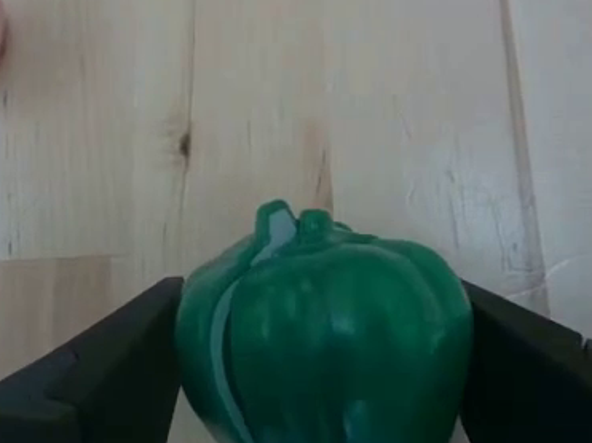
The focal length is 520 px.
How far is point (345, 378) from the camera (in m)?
0.074
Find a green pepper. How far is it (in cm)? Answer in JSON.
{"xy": [326, 321], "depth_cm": 7.4}
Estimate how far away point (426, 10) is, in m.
0.121
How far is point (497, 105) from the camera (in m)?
0.115
